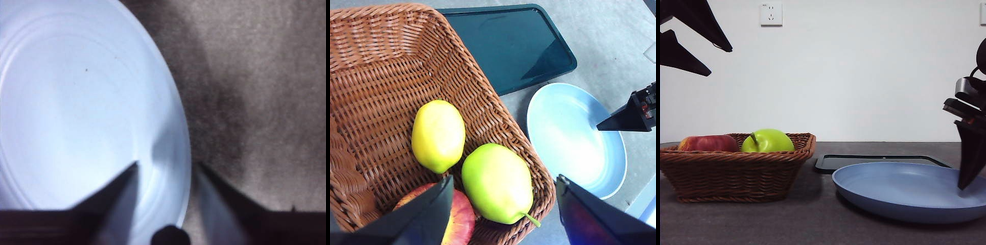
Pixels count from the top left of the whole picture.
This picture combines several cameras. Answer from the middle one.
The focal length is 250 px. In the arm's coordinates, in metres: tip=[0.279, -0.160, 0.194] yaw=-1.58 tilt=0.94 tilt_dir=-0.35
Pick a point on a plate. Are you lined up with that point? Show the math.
Plate: pixel (576, 138)
Where the gripper would land if lowered straight down: (436, 236)
Gap right in the picture ≈ 0.216 m
Gap up in the picture ≈ 0.164 m
Picture right, in the arm's axes = (cos(yaw), sin(yaw)) = (cos(-1.58), sin(-1.58)) = (-0.009, -1.000)
Picture up, in the arm's axes = (-sin(yaw), cos(yaw)) = (1.000, -0.009)
Move = gap right × picture right + gap up × picture up = 0.216 × (-0.009, -1.000) + 0.164 × (1.000, -0.009) = (0.162, -0.217) m
Target = tip + move = (0.279, -0.160) + (0.162, -0.217) = (0.441, -0.377) m
Distance to move = √(0.162² + (-0.217)²) = 0.271 m
Lined up (within 0.02 m)? 0.271 ≥ 0.02, so no
